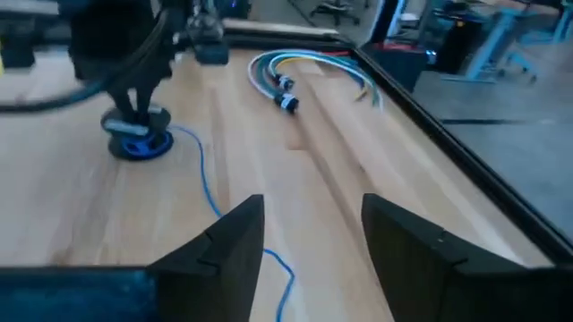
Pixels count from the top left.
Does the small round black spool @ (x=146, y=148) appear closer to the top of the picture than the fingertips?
Yes.

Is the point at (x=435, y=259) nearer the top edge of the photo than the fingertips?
No.

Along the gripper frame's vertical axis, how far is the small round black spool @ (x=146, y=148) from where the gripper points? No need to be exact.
0.04 m down.

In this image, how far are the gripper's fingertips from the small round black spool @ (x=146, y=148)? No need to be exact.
0.25 m.

